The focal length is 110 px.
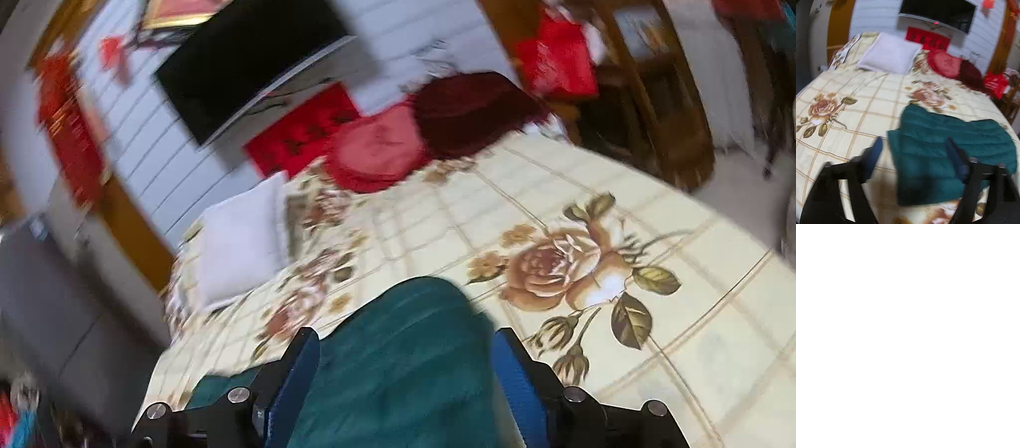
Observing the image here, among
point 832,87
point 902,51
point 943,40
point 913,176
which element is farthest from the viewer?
point 943,40

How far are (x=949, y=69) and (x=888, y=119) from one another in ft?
3.002

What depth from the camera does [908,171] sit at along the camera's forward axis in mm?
172

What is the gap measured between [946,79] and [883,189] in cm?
98.5

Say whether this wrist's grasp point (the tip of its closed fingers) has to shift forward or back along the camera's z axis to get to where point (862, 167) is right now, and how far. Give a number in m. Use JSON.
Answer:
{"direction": "back", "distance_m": 0.060}

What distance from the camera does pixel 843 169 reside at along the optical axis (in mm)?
63

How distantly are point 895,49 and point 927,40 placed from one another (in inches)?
18.76

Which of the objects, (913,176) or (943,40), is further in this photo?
(943,40)

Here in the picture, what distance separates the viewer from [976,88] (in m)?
0.966

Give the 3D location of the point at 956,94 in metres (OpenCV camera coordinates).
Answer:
(0.320, -0.119, 0.652)

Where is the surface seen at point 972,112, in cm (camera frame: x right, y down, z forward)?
(36.7, 0.0, 52.6)

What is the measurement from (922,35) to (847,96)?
0.968 metres

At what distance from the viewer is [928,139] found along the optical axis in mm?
232

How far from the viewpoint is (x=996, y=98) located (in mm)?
956

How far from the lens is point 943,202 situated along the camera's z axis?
0.479ft

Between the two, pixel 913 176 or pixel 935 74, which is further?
pixel 935 74

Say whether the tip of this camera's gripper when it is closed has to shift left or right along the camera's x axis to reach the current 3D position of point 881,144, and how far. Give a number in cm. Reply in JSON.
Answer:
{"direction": "left", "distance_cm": 3.6}

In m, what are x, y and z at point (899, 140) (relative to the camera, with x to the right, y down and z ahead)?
(-0.020, 0.067, 0.246)

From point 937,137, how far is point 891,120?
7.18 inches

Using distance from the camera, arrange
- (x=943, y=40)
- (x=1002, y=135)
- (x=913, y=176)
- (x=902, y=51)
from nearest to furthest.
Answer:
(x=913, y=176) < (x=1002, y=135) < (x=902, y=51) < (x=943, y=40)

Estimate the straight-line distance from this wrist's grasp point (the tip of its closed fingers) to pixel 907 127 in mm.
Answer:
119

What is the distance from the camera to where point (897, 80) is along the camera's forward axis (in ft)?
2.056

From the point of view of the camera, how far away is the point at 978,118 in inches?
19.42

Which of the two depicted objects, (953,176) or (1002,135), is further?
(1002,135)

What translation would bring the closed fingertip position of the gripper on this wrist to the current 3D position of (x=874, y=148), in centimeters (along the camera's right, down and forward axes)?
(-3.9, -0.2, -3.7)

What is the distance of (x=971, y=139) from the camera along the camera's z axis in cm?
24.5

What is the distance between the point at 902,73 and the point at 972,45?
37.90 inches
